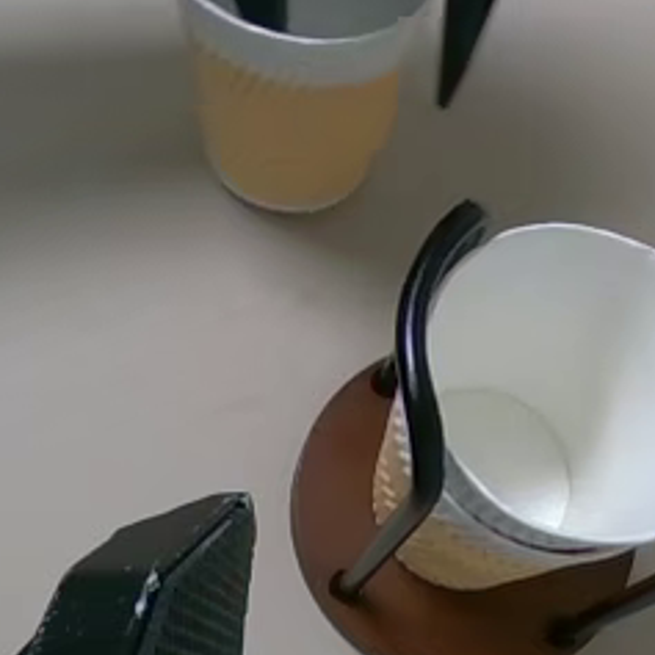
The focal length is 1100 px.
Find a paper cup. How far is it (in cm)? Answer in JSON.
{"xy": [587, 380], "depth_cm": 28.7}
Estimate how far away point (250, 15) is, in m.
0.289
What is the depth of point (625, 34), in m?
0.396
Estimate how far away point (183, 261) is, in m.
0.335
